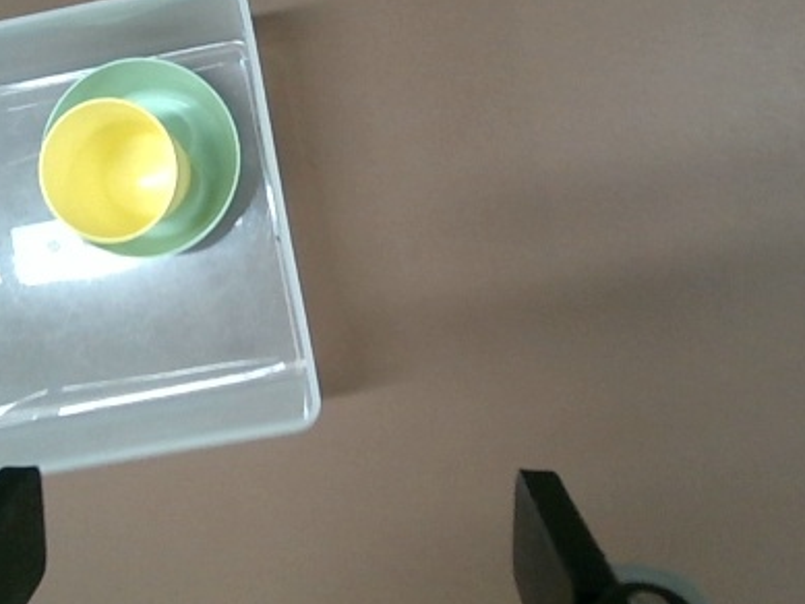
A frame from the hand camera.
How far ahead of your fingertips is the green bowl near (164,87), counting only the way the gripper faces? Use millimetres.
316 millimetres
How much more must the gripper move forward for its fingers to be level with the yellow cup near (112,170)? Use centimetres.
28.5 centimetres
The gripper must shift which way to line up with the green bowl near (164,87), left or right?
left
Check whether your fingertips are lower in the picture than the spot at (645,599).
no
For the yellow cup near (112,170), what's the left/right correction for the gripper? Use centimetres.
11.0 centimetres left
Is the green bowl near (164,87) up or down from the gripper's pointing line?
up
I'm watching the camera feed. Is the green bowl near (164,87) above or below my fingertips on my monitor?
above
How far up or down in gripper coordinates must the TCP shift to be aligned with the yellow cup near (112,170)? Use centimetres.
6.2 centimetres up
